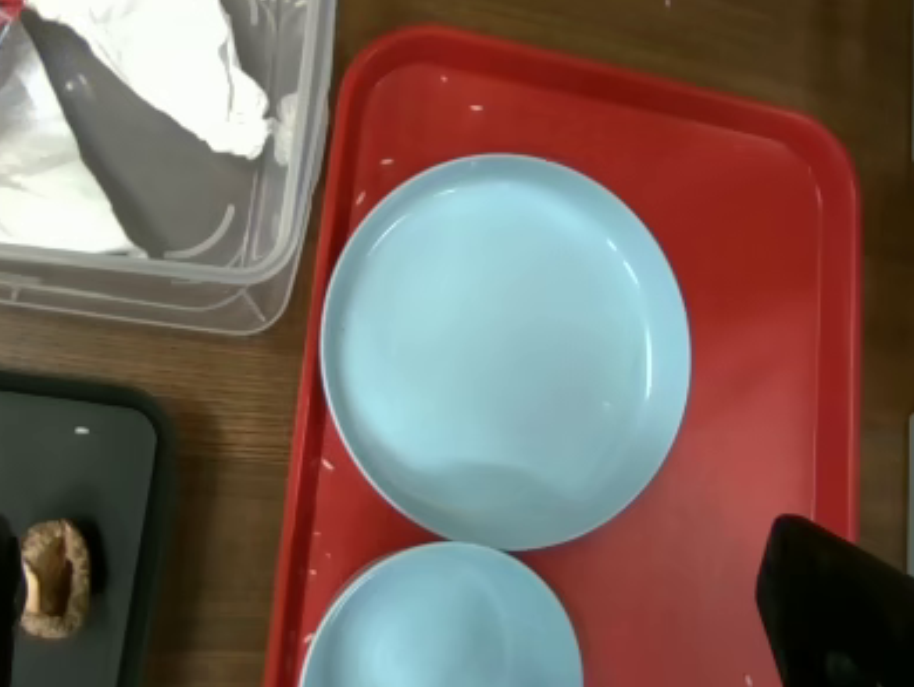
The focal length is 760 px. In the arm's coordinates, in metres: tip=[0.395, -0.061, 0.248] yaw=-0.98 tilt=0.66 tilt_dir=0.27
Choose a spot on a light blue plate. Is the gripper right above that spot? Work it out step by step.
Light blue plate: at (507, 357)
Where the gripper would land: (258, 449)
Gap right in the image ≈ 0.117 m
Gap up in the image ≈ 0.044 m
Image right, in the arm's axes = (cos(yaw), sin(yaw)) = (cos(-0.98), sin(-0.98)) = (0.557, -0.830)
Image up, in the arm's axes = (-sin(yaw), cos(yaw)) = (0.830, 0.557)
Move = gap right · image right + gap up · image up = 0.117 · (0.557, -0.830) + 0.044 · (0.830, 0.557) = (0.102, -0.073) m
Target = tip + move = (0.395, -0.061) + (0.102, -0.073) = (0.497, -0.134) m
Length of the move = √(0.102² + (-0.073)²) = 0.125 m
Lined up (within 0.02 m)? 0.125 ≥ 0.02, so no
